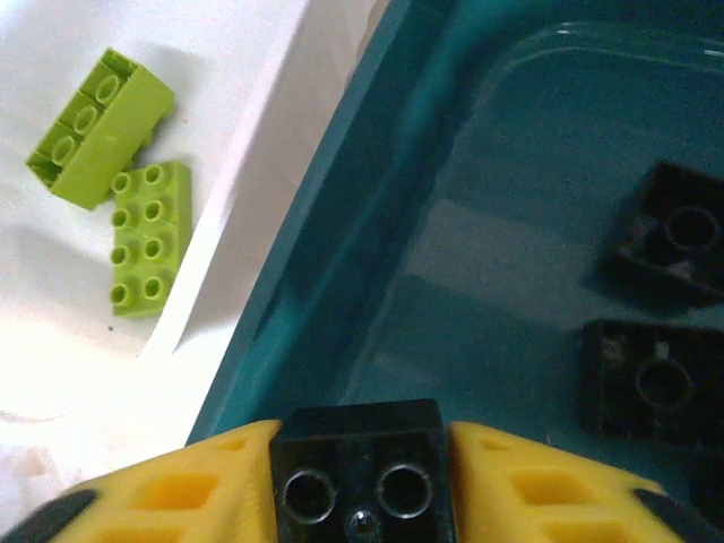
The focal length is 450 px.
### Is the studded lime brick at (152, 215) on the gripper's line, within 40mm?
nope

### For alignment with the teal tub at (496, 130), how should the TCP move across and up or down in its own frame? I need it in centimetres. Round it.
Move the gripper 5cm right and 5cm up.

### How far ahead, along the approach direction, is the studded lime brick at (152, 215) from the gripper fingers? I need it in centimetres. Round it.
Roughly 11cm ahead of the tips.

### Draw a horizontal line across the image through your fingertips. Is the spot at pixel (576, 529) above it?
Nope.

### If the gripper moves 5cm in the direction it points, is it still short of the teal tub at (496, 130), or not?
yep

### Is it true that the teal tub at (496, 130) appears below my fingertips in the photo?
Nope.

